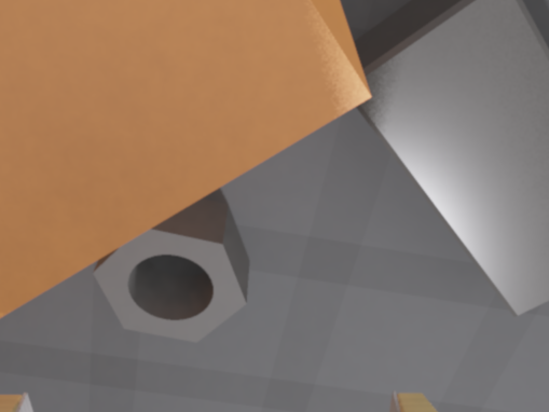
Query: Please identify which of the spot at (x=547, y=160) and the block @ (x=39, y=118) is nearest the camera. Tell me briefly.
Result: The block @ (x=39, y=118), by the look of it.
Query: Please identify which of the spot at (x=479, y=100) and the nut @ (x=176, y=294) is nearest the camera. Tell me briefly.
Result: The spot at (x=479, y=100), by the look of it.
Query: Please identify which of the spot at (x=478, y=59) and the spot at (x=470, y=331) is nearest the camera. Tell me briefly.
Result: The spot at (x=478, y=59), by the look of it.
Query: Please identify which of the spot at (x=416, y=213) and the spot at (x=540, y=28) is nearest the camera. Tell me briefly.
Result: The spot at (x=540, y=28), by the look of it.
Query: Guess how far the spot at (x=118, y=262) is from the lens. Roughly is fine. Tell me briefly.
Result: 5 inches, roughly.
